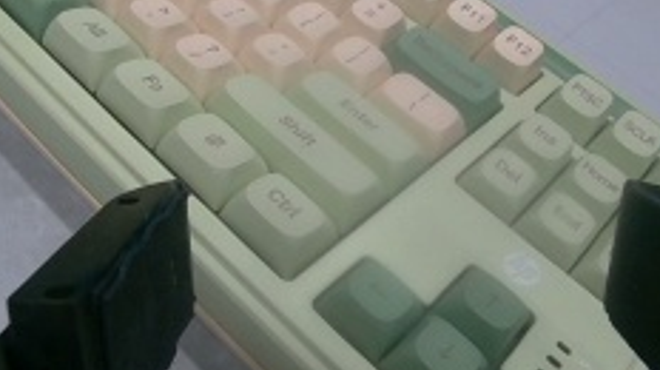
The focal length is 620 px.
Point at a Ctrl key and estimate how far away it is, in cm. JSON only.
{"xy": [271, 214], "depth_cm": 13.8}
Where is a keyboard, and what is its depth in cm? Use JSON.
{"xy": [226, 44], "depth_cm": 17.4}
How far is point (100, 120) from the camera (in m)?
0.151
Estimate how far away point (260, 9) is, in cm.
18.7
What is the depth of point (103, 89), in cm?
15.4
